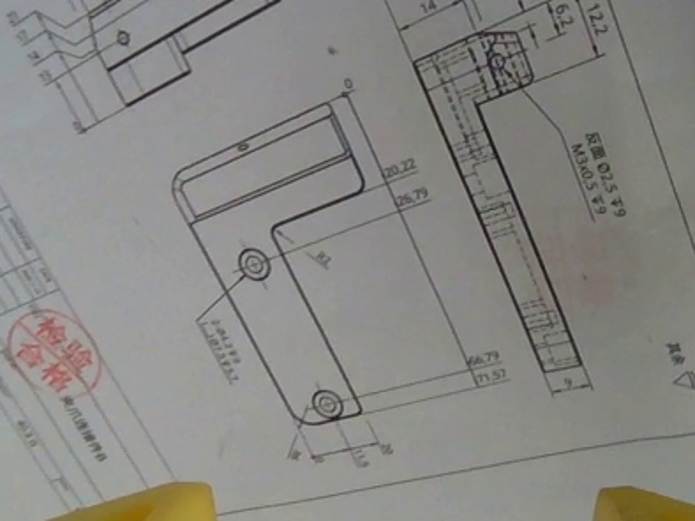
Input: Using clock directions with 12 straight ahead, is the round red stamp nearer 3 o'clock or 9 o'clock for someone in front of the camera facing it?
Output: 3 o'clock
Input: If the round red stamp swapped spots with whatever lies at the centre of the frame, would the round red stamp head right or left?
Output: right
